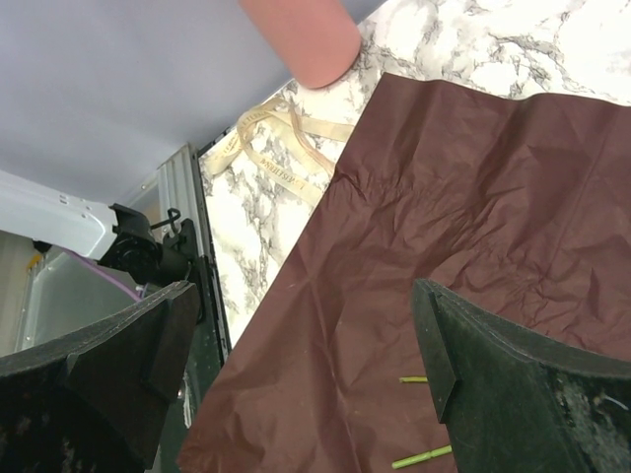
Projected onto the approach axis, the distance from the fingertips to the maroon sheet seen at (494, 197) comes to 201 mm.
With respect to the fingers, the maroon sheet seen at (494, 197) is located on the right.
